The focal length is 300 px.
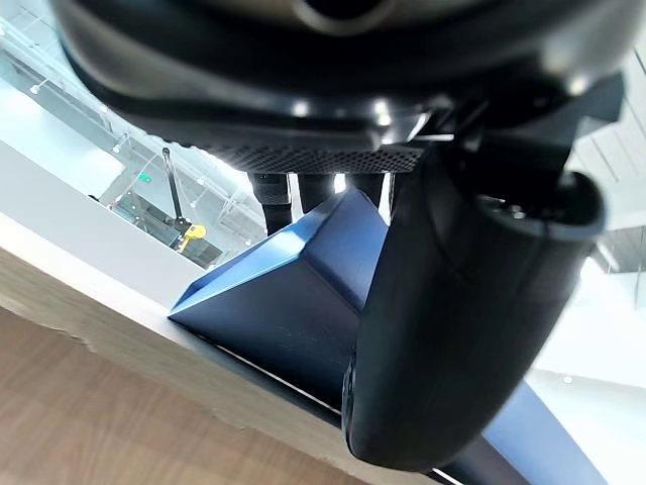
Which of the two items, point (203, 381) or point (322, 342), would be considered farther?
point (203, 381)

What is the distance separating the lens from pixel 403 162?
78mm

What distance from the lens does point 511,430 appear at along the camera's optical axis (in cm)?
13.2

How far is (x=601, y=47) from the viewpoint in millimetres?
41

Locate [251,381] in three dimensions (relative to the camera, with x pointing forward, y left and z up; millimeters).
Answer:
(119, 33, -49)

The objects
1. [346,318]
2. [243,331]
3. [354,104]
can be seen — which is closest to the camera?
[354,104]

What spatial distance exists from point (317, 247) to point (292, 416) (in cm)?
8.5

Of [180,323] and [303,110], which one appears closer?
[303,110]

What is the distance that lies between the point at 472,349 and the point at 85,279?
131mm

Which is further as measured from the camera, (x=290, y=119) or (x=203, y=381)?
(x=203, y=381)

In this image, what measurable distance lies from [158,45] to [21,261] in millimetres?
104

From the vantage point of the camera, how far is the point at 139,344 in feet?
0.383

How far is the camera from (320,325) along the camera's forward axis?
9.4 cm

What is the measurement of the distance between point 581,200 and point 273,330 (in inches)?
3.53

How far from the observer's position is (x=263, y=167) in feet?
0.270

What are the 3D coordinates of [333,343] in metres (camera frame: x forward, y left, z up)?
(0.097, 0.001, -0.027)

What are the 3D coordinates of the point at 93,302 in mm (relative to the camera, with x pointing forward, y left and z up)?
(106, 86, -16)

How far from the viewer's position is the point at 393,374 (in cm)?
6.4

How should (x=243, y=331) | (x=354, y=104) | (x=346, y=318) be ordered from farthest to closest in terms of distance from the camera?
(x=243, y=331)
(x=346, y=318)
(x=354, y=104)

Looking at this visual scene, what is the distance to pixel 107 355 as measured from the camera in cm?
12.3

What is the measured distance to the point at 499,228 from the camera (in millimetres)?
41

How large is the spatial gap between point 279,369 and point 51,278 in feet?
0.278

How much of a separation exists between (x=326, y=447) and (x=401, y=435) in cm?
8.3
